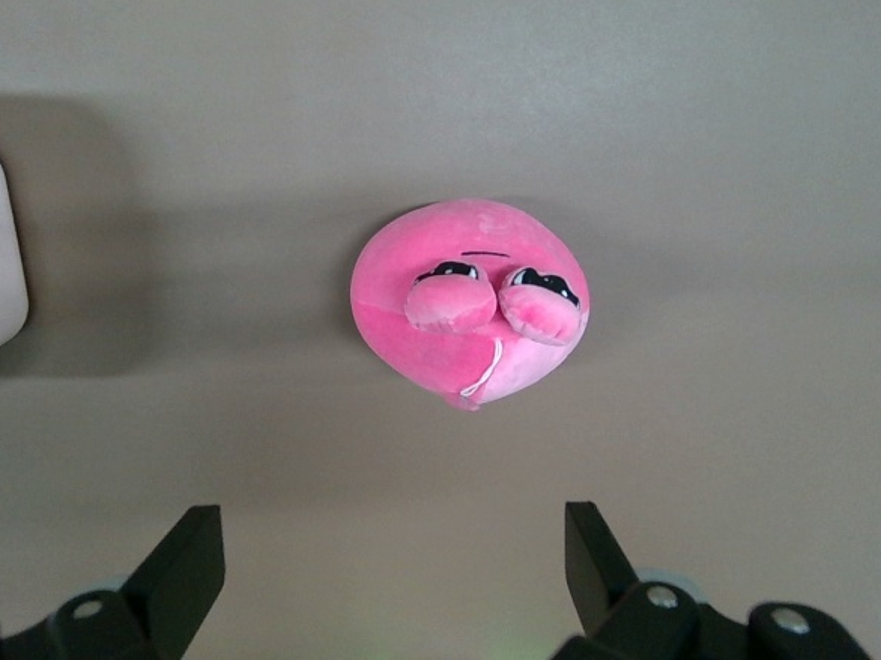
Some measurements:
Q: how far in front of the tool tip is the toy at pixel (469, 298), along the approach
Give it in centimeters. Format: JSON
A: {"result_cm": 17.9}
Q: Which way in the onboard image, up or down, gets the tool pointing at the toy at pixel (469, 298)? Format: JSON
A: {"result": "up"}
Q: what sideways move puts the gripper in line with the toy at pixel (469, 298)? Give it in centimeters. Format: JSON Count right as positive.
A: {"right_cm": 3.4}
